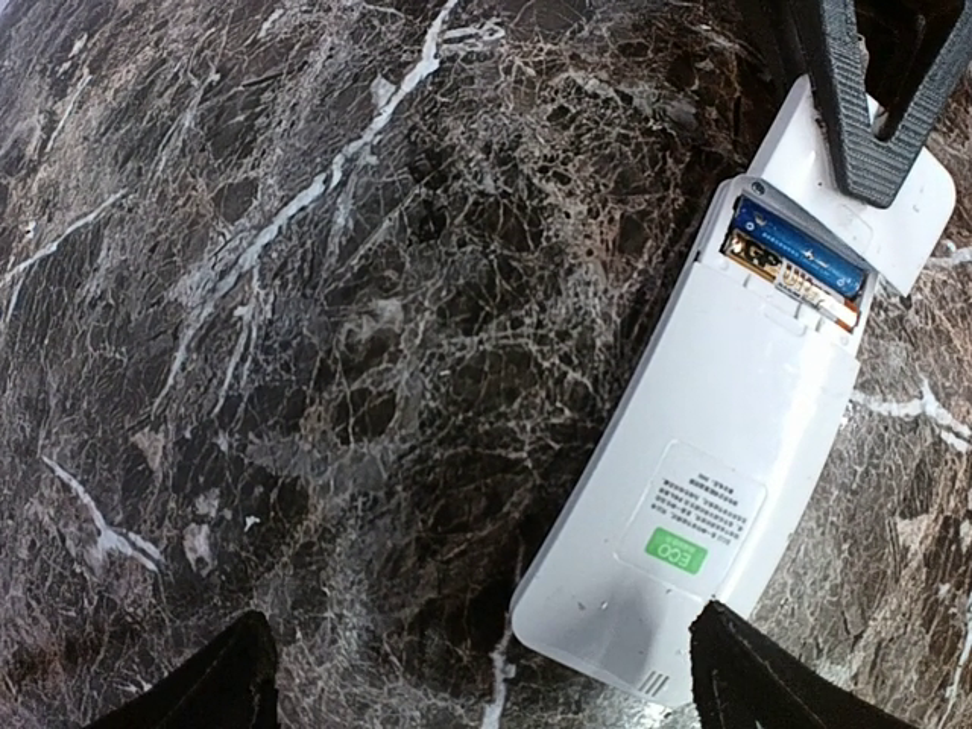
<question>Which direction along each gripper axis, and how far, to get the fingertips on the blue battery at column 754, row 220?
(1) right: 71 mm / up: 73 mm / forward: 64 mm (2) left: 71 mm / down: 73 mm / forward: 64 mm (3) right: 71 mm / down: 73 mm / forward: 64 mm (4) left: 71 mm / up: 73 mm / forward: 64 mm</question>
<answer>1</answer>
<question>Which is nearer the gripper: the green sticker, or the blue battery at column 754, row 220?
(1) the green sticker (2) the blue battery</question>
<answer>1</answer>
